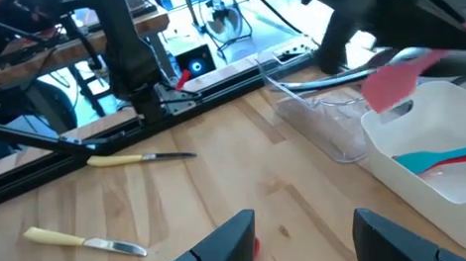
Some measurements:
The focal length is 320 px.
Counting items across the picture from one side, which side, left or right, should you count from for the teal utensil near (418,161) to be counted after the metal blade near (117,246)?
left
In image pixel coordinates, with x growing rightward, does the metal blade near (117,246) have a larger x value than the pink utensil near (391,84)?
no
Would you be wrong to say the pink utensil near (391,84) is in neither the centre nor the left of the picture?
no
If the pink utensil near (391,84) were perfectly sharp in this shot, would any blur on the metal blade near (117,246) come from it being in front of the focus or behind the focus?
behind the focus
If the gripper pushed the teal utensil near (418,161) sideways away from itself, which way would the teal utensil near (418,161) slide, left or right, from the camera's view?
right
